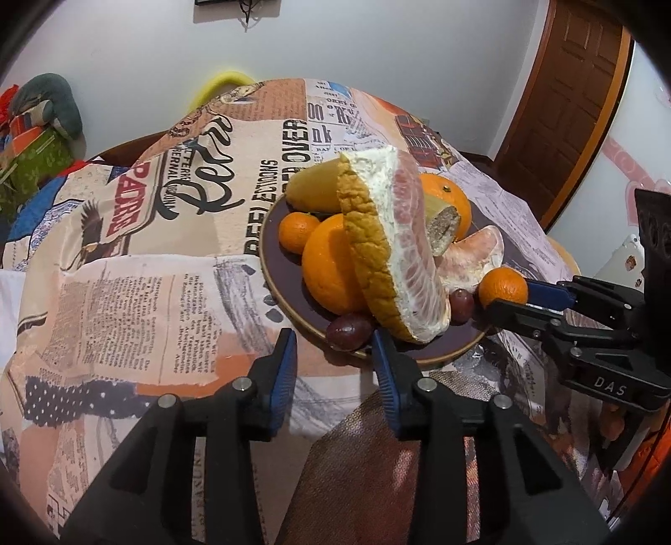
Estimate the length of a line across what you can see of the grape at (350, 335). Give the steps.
Real size ≈ 2.0 cm
Edges: (350, 314), (350, 352)
Apparent size = 352 - 314 = 38 px
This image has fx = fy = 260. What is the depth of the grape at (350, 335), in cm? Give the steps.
Distance = focal length * real size / apparent size = 260 * 2.0 / 38 = 13.7 cm
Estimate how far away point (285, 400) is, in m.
0.085
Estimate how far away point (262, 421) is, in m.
0.066
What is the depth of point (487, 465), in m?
0.048
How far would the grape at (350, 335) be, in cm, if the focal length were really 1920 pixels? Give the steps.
Distance = focal length * real size / apparent size = 1920 * 2.0 / 38 = 101.1 cm
